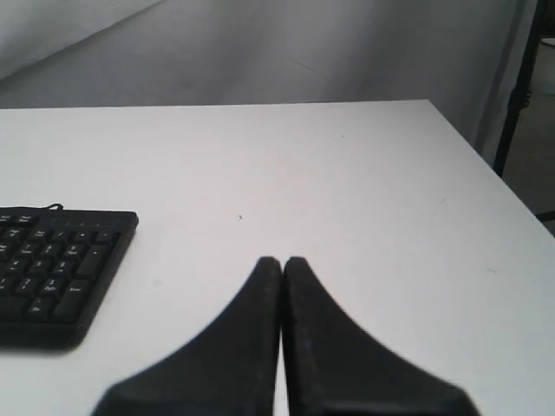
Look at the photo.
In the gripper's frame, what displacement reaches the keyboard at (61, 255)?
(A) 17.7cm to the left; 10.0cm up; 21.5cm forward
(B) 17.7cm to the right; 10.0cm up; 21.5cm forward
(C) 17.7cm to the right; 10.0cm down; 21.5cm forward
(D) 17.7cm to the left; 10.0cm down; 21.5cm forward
(D) 17.7cm to the left; 10.0cm down; 21.5cm forward
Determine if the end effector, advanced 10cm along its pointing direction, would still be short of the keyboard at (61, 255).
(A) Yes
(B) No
(A) Yes
